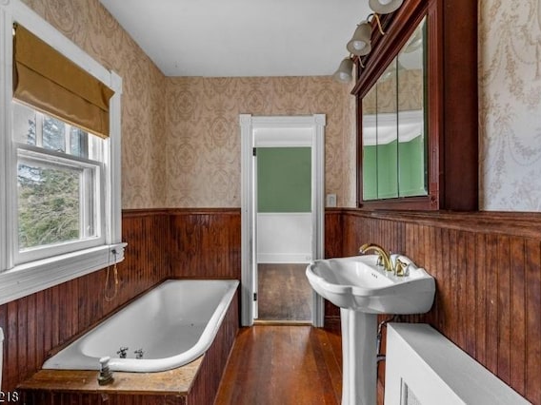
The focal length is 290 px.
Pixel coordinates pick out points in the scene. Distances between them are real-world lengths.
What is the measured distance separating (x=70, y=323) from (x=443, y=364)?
5.76ft

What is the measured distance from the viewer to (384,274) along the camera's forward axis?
4.74ft

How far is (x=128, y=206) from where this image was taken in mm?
2187

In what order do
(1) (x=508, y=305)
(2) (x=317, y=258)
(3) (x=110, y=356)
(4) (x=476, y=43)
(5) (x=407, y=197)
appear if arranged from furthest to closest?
1. (2) (x=317, y=258)
2. (3) (x=110, y=356)
3. (5) (x=407, y=197)
4. (4) (x=476, y=43)
5. (1) (x=508, y=305)

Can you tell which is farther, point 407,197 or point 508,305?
point 407,197

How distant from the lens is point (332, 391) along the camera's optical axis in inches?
74.7

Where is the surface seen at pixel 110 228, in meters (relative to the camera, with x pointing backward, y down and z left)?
(-1.95, 0.17, 1.07)

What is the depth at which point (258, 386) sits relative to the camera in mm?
1935

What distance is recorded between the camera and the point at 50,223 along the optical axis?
1.52 metres

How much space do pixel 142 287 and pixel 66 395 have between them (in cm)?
116

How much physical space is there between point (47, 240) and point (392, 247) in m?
1.85

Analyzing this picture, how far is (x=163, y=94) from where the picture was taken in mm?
2798

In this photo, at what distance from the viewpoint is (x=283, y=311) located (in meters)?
3.19

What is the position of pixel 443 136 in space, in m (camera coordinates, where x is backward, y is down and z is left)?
(-1.05, -0.24, -0.62)

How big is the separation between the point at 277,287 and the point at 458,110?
3.42 metres

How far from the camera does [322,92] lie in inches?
111

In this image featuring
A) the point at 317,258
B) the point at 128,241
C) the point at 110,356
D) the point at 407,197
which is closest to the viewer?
the point at 407,197

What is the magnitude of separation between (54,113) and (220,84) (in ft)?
5.46

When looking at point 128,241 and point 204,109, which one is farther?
point 204,109

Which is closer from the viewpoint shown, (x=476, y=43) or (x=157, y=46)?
(x=476, y=43)

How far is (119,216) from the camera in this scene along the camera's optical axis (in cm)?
202

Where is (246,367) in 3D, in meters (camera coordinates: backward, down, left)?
(-2.15, 1.21, 0.18)

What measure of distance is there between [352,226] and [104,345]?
197 cm
